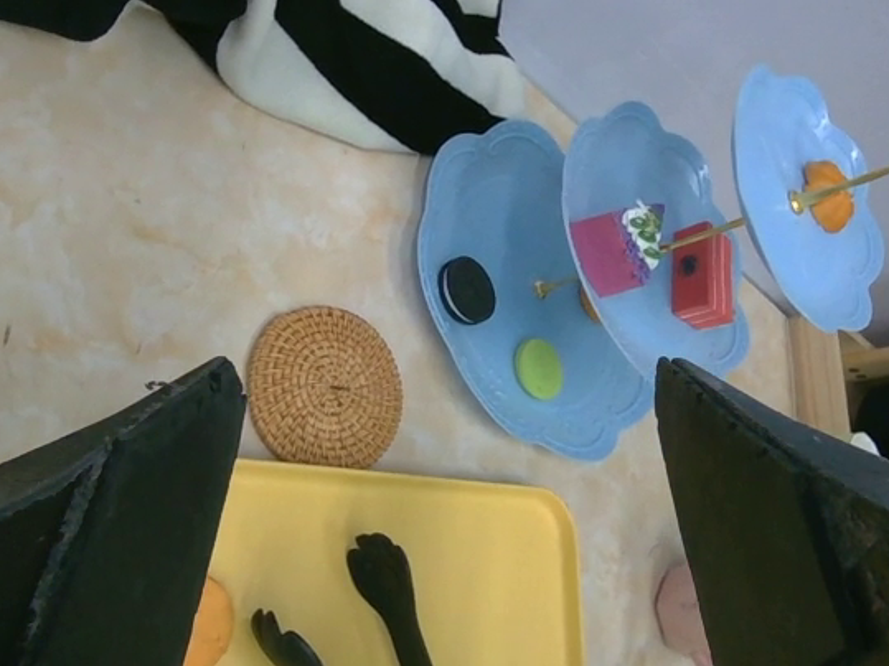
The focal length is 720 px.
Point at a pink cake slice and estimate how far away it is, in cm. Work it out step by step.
Pixel: (617, 267)
Endpoints: (603, 215), (622, 292)
Apparent span = √((622 − 603)² + (292 − 215)²) = 79 px
Physical span ≈ 4.7 cm
Distance from the camera = focal length × physical span / apparent span = 720 × 4.7 / 79 = 42.8 cm
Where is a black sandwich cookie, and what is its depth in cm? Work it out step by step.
Pixel: (467, 287)
Endpoints: (451, 260), (481, 320)
Apparent span = √((481 − 451)² + (320 − 260)²) = 67 px
Physical span ≈ 4.5 cm
Distance from the camera = focal length × physical span / apparent span = 720 × 4.5 / 67 = 48.4 cm
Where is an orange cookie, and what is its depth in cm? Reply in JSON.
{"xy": [215, 620], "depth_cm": 31.2}
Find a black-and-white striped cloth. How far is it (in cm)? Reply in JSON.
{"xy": [335, 12], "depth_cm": 41.6}
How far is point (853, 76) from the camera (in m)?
0.606
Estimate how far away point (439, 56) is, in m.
0.482
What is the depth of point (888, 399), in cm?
83.8
